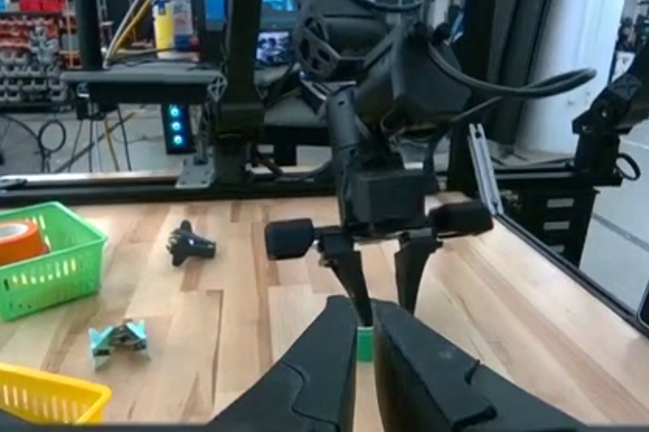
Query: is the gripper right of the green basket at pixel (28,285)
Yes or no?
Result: yes
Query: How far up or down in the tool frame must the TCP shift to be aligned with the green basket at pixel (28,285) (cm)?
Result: down by 13.9
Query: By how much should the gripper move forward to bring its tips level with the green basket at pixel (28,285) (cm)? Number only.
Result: 30.4
